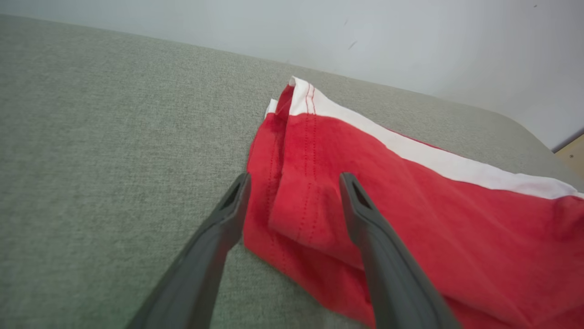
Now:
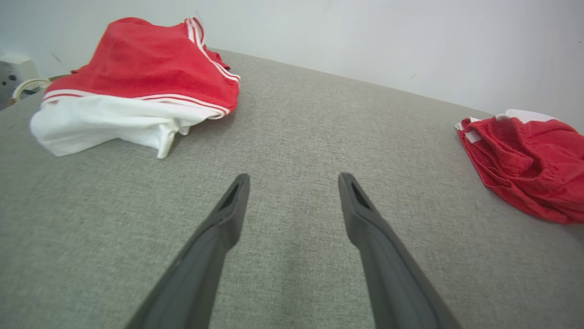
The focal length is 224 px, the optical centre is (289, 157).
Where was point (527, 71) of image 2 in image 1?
[460, 49]
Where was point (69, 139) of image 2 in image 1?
out of view
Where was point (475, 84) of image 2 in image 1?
[408, 63]
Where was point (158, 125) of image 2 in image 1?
out of view
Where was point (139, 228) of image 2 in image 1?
out of view
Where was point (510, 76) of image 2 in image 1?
[444, 55]
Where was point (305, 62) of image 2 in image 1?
[188, 26]
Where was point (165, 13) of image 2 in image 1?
out of view
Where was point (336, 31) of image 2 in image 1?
out of view
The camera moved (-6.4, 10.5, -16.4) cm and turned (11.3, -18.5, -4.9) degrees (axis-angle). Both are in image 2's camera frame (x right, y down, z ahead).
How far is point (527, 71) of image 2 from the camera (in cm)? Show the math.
Match in image 1: (460, 49)
Lens distortion: too large to triangulate
Depth by eye ~ 55.0 cm
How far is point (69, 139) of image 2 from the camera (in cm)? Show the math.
Match in image 1: out of view, so can't triangulate
Depth by eye ~ 16.2 cm
